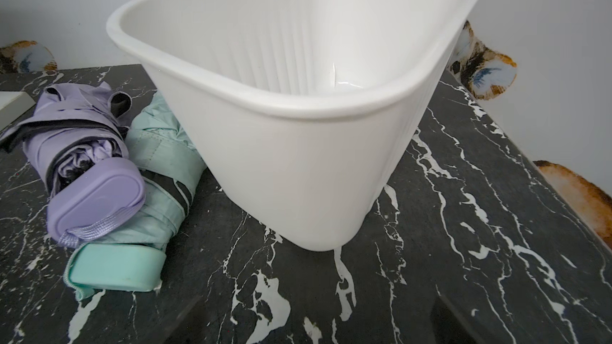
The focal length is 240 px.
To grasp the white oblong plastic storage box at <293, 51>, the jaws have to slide left.
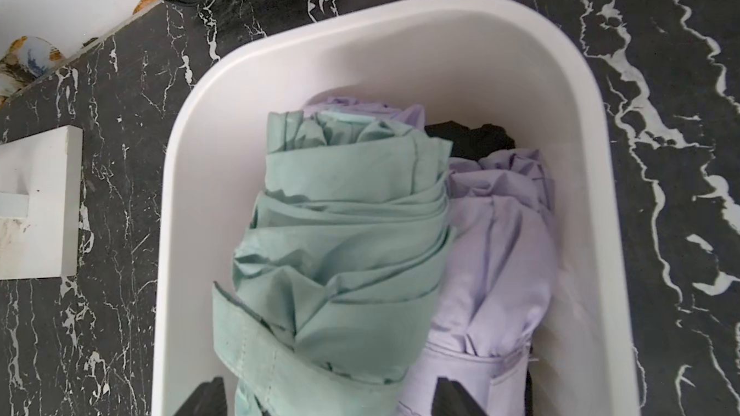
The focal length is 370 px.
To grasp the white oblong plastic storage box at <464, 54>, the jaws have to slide right.
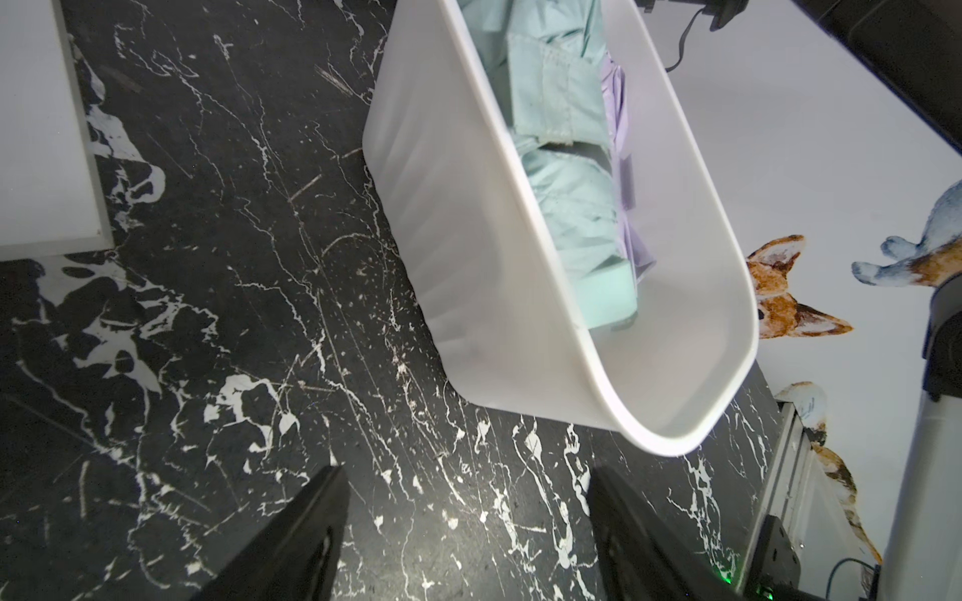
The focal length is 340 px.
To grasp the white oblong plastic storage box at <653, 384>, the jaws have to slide right.
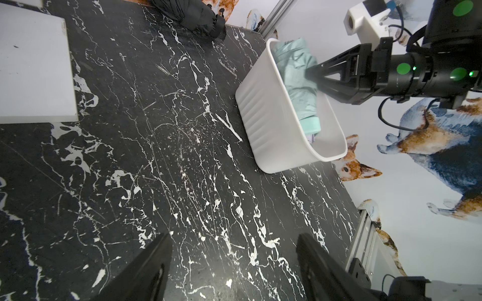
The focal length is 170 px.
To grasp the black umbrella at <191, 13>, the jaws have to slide left.
